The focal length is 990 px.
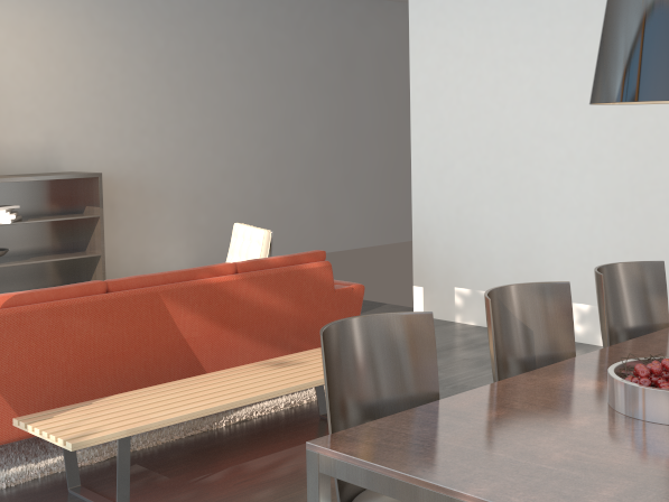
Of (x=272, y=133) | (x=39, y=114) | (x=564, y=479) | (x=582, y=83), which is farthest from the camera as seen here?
(x=272, y=133)

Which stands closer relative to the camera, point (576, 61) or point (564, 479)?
point (564, 479)

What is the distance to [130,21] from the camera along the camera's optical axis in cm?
1006

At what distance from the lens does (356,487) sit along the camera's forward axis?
2.98 m

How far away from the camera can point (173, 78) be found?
10.5 m

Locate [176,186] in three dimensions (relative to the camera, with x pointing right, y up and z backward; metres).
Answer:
(-1.69, 0.69, -10.62)

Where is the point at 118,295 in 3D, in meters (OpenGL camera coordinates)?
(-1.00, -0.20, -4.63)

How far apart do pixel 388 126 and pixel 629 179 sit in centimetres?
644

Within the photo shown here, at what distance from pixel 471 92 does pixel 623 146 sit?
53.1 inches

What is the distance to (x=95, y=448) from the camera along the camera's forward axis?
15.8 feet

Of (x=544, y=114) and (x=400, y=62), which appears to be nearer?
(x=544, y=114)

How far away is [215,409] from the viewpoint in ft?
14.2

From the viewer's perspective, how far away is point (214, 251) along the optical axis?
11.0 metres

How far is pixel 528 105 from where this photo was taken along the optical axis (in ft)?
23.3

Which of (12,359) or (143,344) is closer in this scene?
(12,359)

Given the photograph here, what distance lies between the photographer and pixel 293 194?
1177cm

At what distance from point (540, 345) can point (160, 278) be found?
6.67ft

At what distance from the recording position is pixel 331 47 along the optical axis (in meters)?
12.0

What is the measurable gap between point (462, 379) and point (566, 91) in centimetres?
221

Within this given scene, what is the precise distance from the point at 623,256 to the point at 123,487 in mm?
3937

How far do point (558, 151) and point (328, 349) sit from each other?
446 centimetres

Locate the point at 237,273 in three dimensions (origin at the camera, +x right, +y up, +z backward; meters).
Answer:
(-0.50, -0.12, -5.13)

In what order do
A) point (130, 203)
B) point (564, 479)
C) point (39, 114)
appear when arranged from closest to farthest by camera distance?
1. point (564, 479)
2. point (39, 114)
3. point (130, 203)
